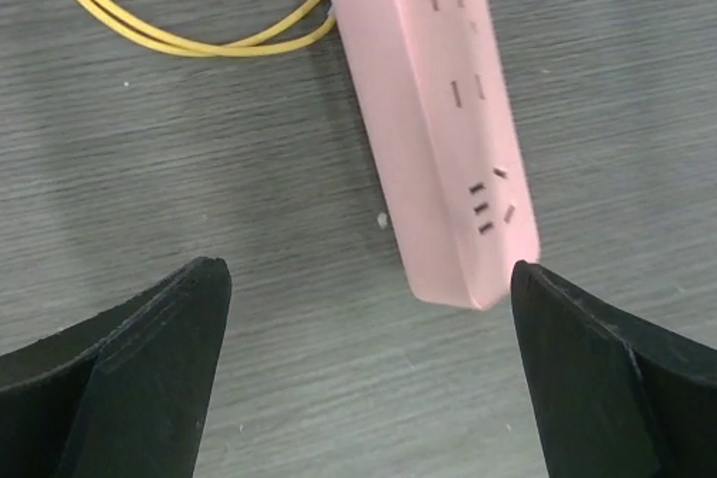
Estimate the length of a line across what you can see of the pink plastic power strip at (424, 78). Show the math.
Physical span ≈ 4.4 cm
Edges: (358, 96), (498, 58)
Span in pixels = sqrt((498 - 358)^2 + (96 - 58)^2) = 145 px
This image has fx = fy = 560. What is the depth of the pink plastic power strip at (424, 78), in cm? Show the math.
Distance from the camera = focal length * physical span / span in pixels = 560 * 4.4 / 145 = 17.0 cm
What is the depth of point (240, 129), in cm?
18.6
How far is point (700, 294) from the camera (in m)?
0.236
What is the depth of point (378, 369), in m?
0.210
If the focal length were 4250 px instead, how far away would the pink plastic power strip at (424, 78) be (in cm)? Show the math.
Distance from the camera = focal length * physical span / span in pixels = 4250 * 4.4 / 145 = 129.0 cm
